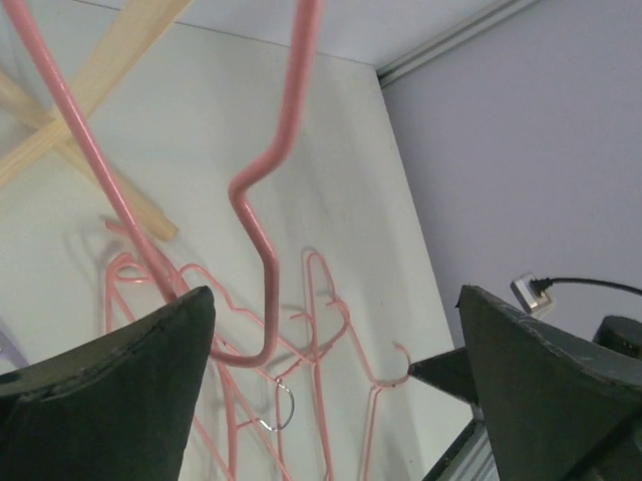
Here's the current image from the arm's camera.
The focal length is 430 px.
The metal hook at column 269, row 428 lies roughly 394 mm from the fingertips.
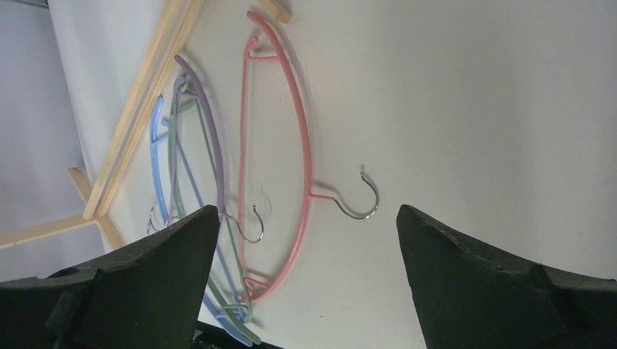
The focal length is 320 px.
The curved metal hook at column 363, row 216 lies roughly 217 mm from the fingertips.
